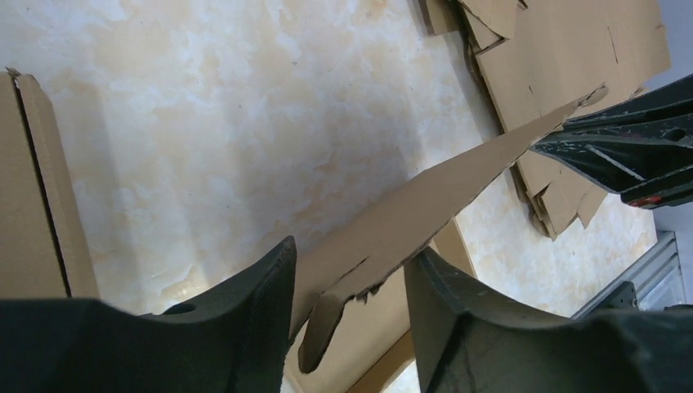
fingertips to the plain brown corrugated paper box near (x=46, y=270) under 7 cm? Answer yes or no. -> No.
